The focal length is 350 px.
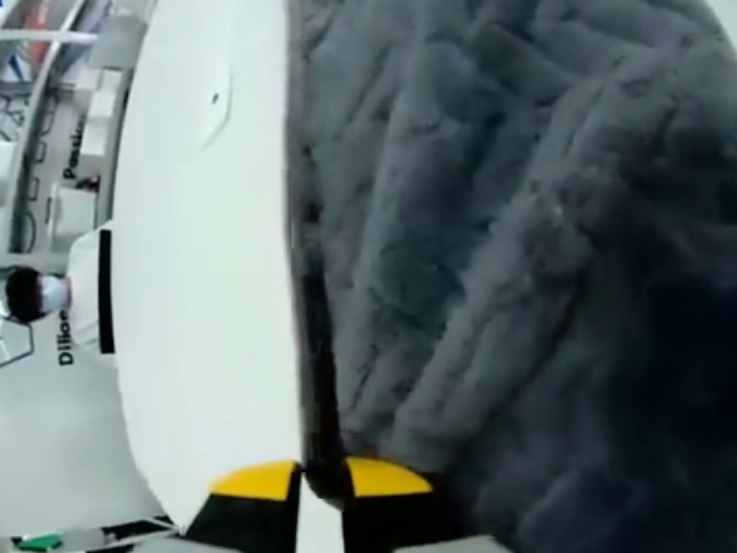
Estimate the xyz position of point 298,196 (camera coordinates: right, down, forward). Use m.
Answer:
(-0.030, -0.035, 0.145)

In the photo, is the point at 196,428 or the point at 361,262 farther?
the point at 196,428

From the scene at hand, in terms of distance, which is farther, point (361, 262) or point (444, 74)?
point (361, 262)

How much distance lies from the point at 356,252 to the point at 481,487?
0.085 metres

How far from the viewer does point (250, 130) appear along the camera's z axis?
207 mm

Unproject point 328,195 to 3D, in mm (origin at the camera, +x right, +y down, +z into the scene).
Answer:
(-16, -32, 134)

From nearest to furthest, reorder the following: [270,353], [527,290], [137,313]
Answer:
[527,290]
[270,353]
[137,313]

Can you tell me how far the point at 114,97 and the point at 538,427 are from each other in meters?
2.351

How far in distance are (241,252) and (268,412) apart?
100 millimetres

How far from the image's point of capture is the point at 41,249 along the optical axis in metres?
1.398

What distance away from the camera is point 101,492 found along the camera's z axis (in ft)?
4.515

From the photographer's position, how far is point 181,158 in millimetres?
303

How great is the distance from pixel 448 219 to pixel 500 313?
30 mm

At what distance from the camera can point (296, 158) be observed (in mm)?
149

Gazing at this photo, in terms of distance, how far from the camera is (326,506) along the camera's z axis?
153mm

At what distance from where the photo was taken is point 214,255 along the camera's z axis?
0.770 feet

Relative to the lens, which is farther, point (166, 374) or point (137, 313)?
point (137, 313)

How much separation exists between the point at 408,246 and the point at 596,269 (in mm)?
53

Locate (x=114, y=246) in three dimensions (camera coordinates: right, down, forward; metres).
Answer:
(-0.573, -0.082, 0.636)

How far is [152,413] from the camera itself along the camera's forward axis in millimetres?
399

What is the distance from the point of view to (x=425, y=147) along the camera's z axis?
0.094 m

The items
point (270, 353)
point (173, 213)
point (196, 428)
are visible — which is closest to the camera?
point (270, 353)

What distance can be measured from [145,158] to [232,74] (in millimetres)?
306
